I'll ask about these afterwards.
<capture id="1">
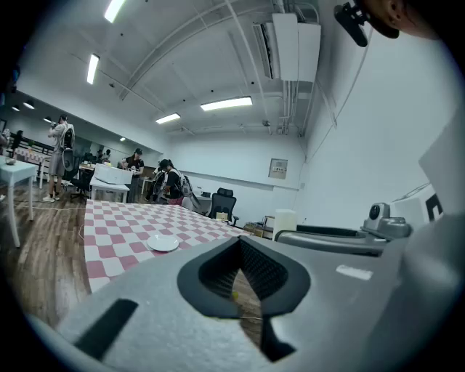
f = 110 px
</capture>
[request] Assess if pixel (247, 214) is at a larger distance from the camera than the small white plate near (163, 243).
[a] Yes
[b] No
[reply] a
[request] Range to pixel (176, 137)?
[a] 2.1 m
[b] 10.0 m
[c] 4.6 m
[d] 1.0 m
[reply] c
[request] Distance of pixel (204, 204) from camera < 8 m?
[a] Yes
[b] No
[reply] a
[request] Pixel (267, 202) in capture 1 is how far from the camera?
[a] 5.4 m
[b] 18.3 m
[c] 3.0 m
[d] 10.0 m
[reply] c
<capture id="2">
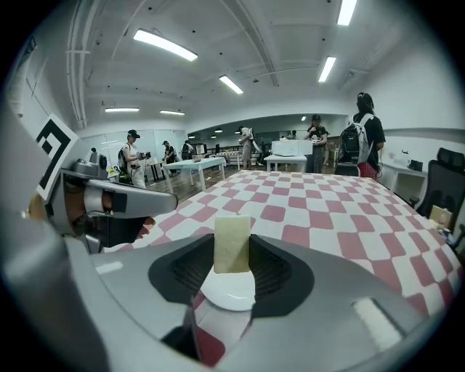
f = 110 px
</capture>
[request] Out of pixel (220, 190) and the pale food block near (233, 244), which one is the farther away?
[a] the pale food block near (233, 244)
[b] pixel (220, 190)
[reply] b
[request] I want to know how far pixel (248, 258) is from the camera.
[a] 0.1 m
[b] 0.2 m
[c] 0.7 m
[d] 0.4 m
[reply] a
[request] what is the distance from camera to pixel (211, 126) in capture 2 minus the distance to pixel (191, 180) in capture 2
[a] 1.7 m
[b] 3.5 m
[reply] a
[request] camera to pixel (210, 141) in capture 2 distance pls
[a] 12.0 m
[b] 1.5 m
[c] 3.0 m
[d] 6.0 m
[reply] d
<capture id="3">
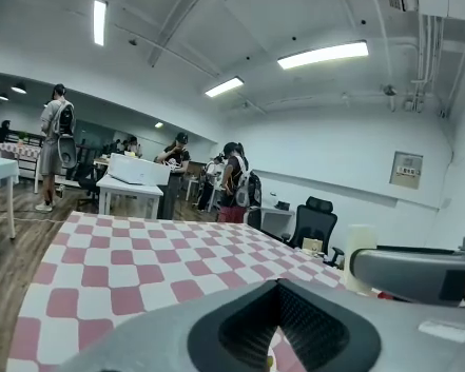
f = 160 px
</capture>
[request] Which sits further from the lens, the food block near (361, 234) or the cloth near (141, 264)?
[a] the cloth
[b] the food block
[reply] a
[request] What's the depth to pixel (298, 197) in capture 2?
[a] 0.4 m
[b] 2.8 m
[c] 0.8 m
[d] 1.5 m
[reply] a
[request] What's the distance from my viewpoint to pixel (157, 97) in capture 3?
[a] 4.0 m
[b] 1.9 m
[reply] a
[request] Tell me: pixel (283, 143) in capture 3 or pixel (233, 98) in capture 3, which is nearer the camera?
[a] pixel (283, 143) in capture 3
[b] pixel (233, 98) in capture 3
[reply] a
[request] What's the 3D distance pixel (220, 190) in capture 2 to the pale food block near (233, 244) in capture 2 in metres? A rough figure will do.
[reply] 0.4 m.
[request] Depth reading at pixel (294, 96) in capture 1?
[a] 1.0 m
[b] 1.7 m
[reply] b
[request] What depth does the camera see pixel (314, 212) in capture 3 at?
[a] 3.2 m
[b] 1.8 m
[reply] b
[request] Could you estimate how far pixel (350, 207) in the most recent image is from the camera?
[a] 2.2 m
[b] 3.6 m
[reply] a
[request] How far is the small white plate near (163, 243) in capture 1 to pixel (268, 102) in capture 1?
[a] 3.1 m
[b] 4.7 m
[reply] a
